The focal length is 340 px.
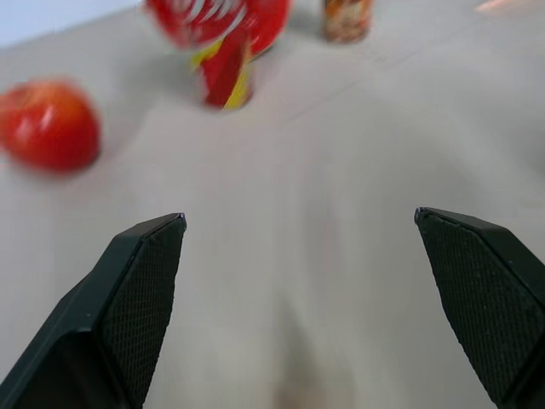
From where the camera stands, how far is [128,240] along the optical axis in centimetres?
7.5

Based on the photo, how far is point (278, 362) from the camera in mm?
171

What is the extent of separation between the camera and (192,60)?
10.99 inches

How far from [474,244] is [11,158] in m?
0.289

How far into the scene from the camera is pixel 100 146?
0.304 metres

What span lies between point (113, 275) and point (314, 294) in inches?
5.65

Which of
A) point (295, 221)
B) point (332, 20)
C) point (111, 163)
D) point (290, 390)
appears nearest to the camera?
point (290, 390)

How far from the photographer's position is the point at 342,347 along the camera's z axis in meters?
0.171

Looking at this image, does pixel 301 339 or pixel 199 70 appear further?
pixel 199 70

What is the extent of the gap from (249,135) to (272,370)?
19.1cm

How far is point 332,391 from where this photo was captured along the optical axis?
15.9 cm

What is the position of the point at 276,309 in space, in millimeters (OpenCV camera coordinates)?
(2, 59, 188)

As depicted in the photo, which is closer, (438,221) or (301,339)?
(438,221)

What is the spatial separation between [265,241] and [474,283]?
0.500 feet

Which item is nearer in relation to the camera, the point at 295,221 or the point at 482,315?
the point at 482,315

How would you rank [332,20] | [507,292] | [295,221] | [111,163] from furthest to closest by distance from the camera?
[332,20] > [111,163] > [295,221] > [507,292]

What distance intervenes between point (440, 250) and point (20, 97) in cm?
29.0

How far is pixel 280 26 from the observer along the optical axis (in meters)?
0.358

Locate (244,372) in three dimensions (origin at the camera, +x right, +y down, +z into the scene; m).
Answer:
(-0.014, 0.084, 0.167)

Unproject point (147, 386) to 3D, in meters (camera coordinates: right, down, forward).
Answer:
(-0.027, 0.039, 0.071)

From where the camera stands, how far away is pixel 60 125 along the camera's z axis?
23.9 cm

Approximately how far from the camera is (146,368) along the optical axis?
0.070m

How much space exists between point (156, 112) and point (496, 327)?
1.070ft
